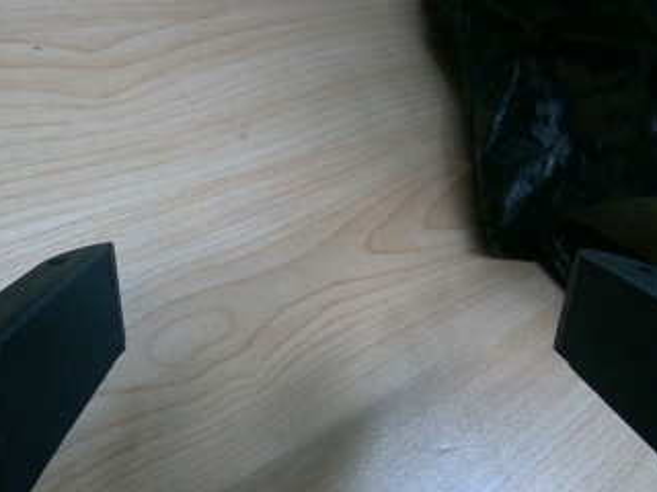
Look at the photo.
In this photo, does the point at (530, 128) lie less than 0.08 m from the point the shot was taken from?
No.
Tell me the distance from the camera to the point at (592, 236).
0.184 m.
The point at (497, 76) is further than the point at (263, 431) by how much?
0.061 m.
